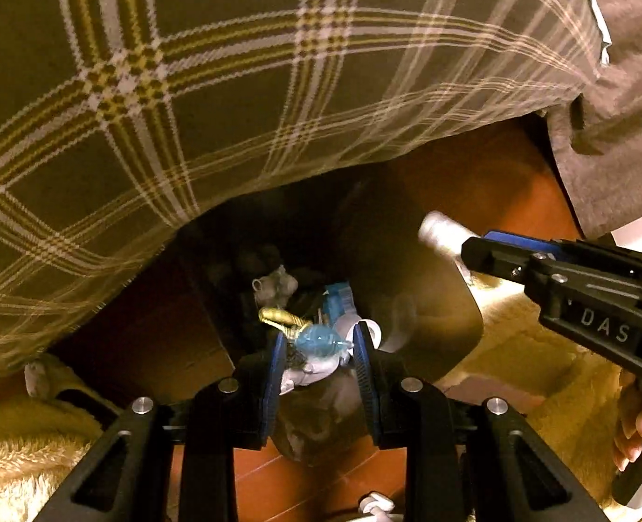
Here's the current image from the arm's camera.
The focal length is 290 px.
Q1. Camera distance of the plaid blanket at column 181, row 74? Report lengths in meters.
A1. 0.039 metres.

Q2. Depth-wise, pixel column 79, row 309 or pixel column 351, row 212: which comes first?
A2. Pixel column 79, row 309.

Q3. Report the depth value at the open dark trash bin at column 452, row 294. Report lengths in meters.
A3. 0.220 metres.

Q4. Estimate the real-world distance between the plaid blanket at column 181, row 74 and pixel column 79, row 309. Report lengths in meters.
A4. 0.148 metres.

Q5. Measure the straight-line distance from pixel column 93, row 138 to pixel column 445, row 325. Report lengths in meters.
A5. 0.243 metres.

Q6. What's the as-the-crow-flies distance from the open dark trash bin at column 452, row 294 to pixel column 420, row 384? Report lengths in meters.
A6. 0.166 metres.

